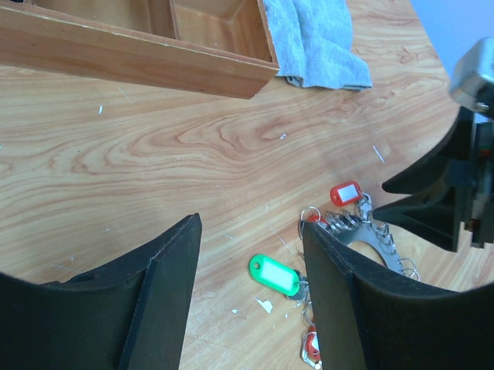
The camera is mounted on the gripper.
I need the green tag at (268, 271) at the red tag at (347, 193). Do I move it left or right in the picture?
right
Is the green tag at (268, 271) less wide than 0.86cm? (Y/N)
N
If someone slid the green tag at (268, 271) over to the red tag at (347, 193), would it travel up or down in the frame?
up
In the image, should the green tag at (268, 271) move up or down to reach the grey cloth at (311, 30)?
up
